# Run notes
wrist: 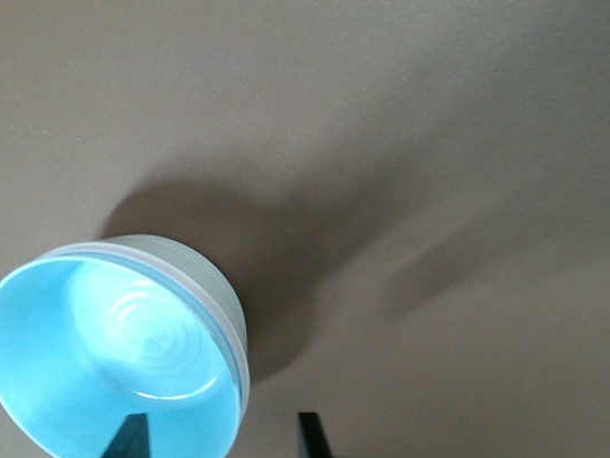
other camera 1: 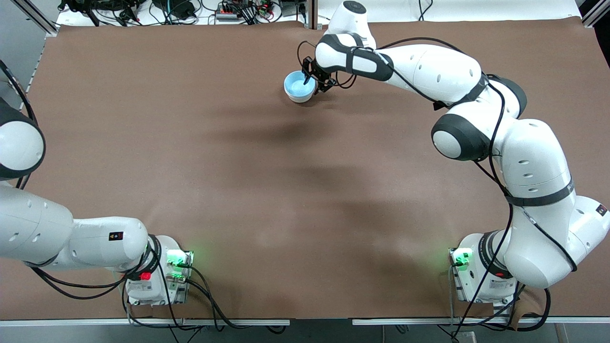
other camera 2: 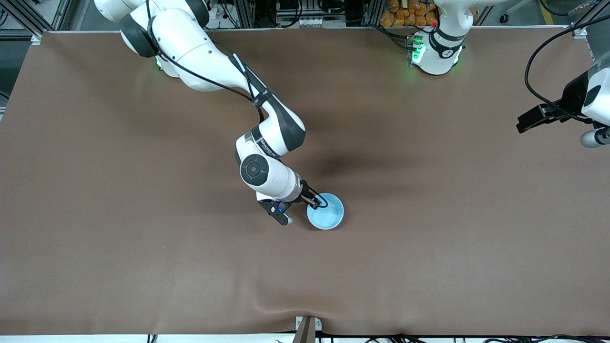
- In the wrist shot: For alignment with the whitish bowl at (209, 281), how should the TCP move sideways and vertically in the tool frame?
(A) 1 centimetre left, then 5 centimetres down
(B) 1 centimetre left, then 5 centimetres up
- B
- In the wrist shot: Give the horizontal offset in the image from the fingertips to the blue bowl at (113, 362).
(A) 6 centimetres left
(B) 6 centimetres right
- A
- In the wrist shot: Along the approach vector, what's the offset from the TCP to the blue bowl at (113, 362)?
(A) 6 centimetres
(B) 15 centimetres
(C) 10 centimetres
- A
